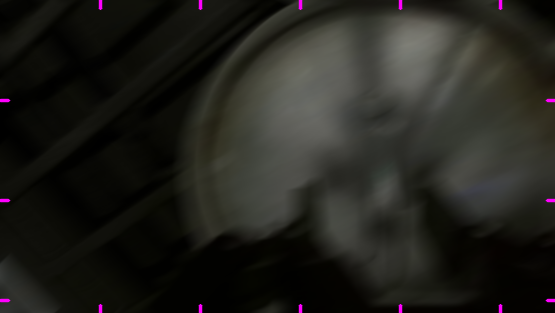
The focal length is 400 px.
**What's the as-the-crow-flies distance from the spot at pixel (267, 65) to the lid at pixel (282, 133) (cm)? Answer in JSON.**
{"estimate_cm": 3.0}

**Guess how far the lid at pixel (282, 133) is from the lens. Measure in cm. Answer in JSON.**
{"estimate_cm": 17.6}

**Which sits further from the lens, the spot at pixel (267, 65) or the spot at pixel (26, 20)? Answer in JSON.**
{"estimate": "spot at pixel (26, 20)"}

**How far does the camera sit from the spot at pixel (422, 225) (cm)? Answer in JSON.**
{"estimate_cm": 15.8}

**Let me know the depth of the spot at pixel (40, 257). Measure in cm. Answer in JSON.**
{"estimate_cm": 24.7}

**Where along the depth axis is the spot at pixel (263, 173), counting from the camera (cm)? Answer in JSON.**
{"estimate_cm": 18.0}

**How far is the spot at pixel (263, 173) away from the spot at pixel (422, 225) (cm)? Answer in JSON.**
{"estimate_cm": 7.1}

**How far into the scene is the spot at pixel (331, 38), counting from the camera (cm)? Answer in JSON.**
{"estimate_cm": 16.6}

